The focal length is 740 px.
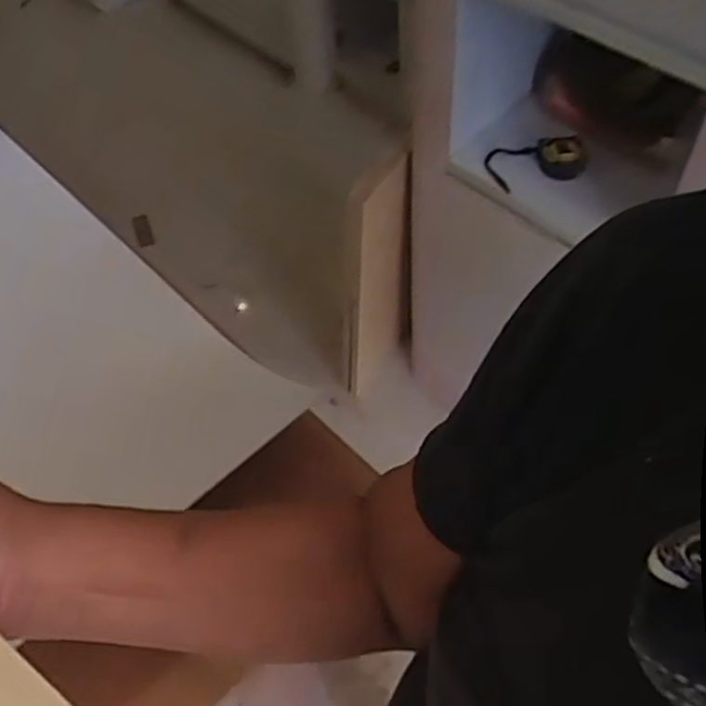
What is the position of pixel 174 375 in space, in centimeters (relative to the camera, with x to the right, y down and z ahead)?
(-25.3, 3.2, 105.1)

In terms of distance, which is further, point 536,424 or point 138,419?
point 138,419

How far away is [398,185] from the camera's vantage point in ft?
4.43

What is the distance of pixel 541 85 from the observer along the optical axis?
1.23m

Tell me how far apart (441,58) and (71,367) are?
2.371 ft

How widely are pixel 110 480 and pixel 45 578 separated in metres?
0.83

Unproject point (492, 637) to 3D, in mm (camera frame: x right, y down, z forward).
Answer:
(56, 114, 297)

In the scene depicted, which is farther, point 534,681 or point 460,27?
point 460,27

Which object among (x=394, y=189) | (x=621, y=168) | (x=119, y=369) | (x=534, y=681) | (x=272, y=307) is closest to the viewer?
(x=534, y=681)

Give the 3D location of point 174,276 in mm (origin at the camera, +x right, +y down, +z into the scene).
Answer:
(-477, -204, 1982)

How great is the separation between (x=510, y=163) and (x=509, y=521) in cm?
95.6

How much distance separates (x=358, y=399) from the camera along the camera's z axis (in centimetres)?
188.9

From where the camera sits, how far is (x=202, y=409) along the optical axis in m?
1.11

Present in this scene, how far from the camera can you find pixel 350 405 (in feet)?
6.18

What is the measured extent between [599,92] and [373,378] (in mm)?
918

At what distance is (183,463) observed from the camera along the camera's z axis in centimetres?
115.4

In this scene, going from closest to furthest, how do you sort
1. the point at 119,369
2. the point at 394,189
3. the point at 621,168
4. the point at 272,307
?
1. the point at 119,369
2. the point at 621,168
3. the point at 394,189
4. the point at 272,307

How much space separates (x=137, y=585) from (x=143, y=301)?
0.68 m

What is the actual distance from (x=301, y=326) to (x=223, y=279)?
10.72 inches

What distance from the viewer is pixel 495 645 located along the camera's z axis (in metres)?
0.29

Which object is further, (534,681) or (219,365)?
(219,365)

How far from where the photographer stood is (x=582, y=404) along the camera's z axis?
0.915ft

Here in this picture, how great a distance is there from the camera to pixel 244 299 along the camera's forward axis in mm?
2126
